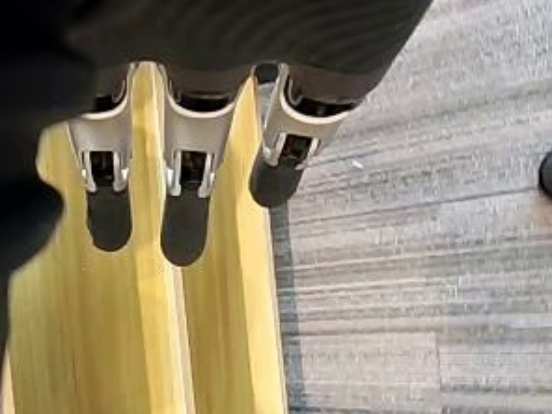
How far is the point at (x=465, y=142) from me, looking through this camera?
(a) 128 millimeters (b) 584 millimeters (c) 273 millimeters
b
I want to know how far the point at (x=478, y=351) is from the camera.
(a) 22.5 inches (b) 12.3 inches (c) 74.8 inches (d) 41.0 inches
a
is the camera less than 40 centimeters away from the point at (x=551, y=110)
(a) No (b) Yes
a
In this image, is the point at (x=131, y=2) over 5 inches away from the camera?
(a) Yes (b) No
b
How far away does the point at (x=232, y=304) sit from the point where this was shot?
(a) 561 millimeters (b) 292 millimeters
a
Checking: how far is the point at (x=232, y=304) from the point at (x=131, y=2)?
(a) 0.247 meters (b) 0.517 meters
b
